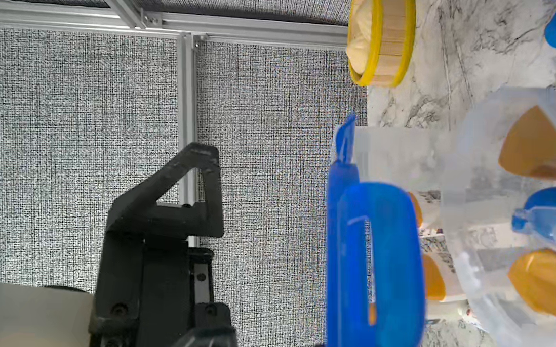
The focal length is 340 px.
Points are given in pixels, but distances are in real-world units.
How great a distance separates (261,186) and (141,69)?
13.07 inches

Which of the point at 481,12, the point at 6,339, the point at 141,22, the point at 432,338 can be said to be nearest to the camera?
the point at 6,339

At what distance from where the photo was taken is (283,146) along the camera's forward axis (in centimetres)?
80.0

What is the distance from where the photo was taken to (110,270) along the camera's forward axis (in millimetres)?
195

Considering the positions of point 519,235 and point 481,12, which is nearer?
point 519,235

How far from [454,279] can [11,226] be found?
2.737ft

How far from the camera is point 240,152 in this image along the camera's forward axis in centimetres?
79.7

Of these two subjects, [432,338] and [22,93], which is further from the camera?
[22,93]

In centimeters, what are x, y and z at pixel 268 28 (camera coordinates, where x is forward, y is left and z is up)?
(76.5, 1.3, 29.7)

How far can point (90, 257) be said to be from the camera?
0.78 m

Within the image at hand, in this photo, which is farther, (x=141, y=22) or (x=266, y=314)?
(x=266, y=314)

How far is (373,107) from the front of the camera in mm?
686

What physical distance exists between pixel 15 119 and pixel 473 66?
830 millimetres

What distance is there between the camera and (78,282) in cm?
77.6

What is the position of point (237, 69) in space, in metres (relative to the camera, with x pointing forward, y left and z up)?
(0.797, 0.082, 0.219)

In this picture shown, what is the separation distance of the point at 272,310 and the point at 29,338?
0.66m

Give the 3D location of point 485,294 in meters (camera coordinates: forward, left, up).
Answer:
(0.118, -0.080, -0.044)

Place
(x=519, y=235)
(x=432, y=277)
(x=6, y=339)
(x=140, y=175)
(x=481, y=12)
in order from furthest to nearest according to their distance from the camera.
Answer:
1. (x=140, y=175)
2. (x=481, y=12)
3. (x=432, y=277)
4. (x=6, y=339)
5. (x=519, y=235)

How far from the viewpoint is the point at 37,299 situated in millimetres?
189

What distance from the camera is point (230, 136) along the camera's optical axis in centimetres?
79.6

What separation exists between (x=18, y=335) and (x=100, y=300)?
3.2cm

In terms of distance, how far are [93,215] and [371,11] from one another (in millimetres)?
653

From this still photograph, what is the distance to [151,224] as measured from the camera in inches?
7.99
